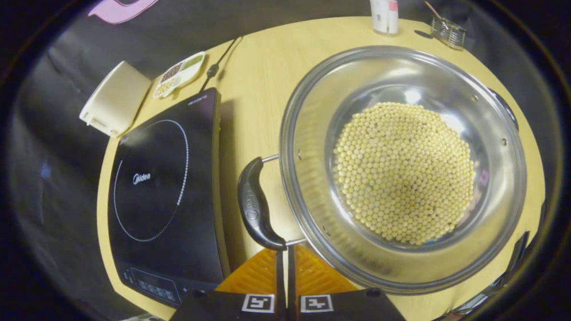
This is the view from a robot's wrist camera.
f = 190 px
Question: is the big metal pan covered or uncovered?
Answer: uncovered

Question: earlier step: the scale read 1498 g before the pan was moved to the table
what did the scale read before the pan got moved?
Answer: it read 1498 g.

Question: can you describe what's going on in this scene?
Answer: a shiny metal pan holding lots of small round pale yellow beans sits on a light wood table, next to a black midea cooktop. a cream-colored boxy object, a small tray and a couple of small containers are around the edges. the orange-tipped gripper fingers are near the pan's black handle.

Question: Which is nearer to the camera, would you say: the induction cooktop at pixel x=163, y=186 or the surface at x=245, y=275?
Answer: the surface at x=245, y=275

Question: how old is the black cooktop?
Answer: can't tell from the photo

Question: the depth at the pot at pixel x=405, y=163 (cm)?
Answer: 17.5 cm

